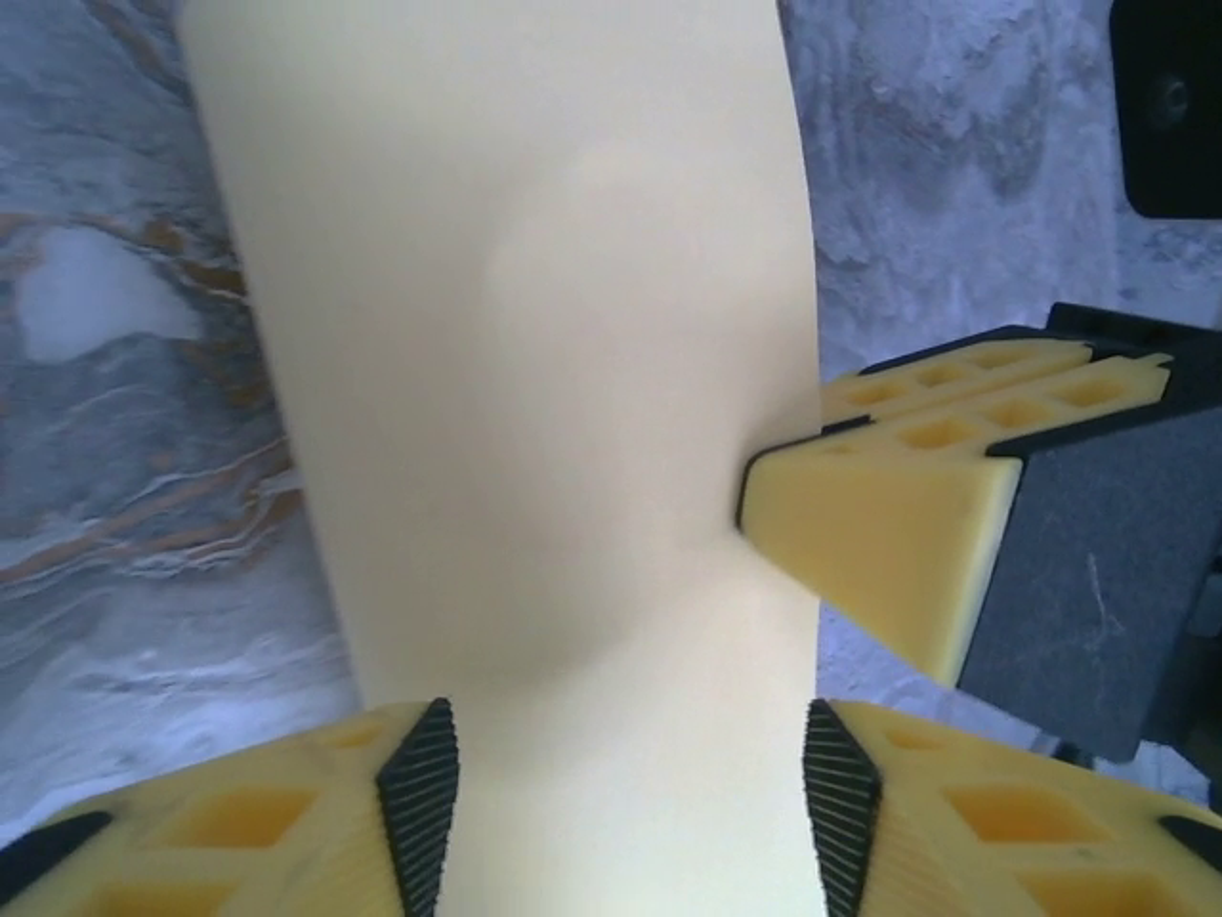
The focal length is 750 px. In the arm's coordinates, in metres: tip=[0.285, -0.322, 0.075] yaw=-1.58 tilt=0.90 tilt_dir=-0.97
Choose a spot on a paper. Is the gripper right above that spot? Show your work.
Paper: pixel (535, 383)
Going straight down, the gripper lands at: (469, 685)
Offset right in the image ~ 0.001 m
Offset up in the image ~ 0.046 m
Image right, in the arm's axes = (cos(yaw), sin(yaw)) = (cos(-1.58), sin(-1.58)) = (-0.009, -1.000)
Image up, in the arm's axes = (-sin(yaw), cos(yaw)) = (1.000, -0.009)
Move = offset right * image right + offset up * image up = 0.001 * (-0.009, -1.000) + 0.046 * (1.000, -0.009) = (0.046, -0.001) m
Target = tip + move = (0.285, -0.322) + (0.046, -0.001) = (0.331, -0.323) m
Length of the move = sqrt(0.046**2 + (-0.001)**2) = 0.046 m
Lined up (within 0.02 m)? 0.046 >= 0.02, so no
